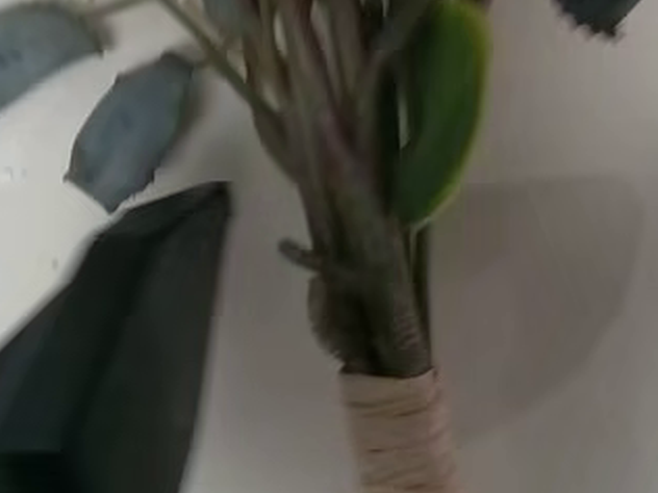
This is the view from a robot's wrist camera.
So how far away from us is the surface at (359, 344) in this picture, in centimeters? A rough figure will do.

10 cm

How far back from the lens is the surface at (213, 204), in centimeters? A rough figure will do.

11 cm

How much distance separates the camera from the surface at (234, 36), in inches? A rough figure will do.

4 in

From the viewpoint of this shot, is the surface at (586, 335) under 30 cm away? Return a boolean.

true

